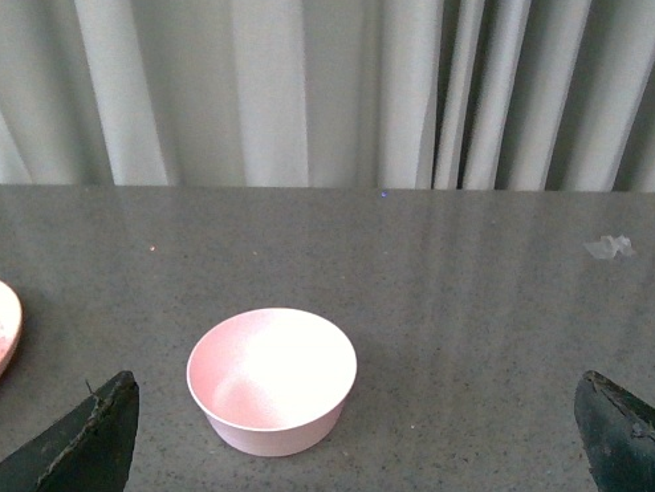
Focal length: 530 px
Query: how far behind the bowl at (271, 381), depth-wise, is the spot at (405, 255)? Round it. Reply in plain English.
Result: It's 18 cm deeper.
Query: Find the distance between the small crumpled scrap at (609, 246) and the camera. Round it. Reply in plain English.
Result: The depth is 62 cm.
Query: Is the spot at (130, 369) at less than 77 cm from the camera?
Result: Yes
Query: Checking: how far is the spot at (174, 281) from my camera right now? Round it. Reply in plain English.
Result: I'd estimate 54 cm.
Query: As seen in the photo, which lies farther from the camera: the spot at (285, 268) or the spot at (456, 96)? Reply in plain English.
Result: That's the spot at (456, 96).
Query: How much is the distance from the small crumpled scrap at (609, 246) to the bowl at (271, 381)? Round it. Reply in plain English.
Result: About 44 cm, straight-line.
